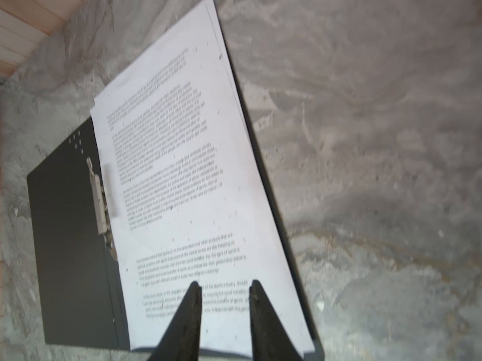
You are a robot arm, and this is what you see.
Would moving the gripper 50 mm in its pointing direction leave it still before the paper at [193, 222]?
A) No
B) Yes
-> B
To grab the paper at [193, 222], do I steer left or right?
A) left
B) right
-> A
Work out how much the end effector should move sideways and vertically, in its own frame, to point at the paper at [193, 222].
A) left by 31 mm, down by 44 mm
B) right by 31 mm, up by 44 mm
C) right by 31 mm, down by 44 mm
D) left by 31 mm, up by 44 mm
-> A
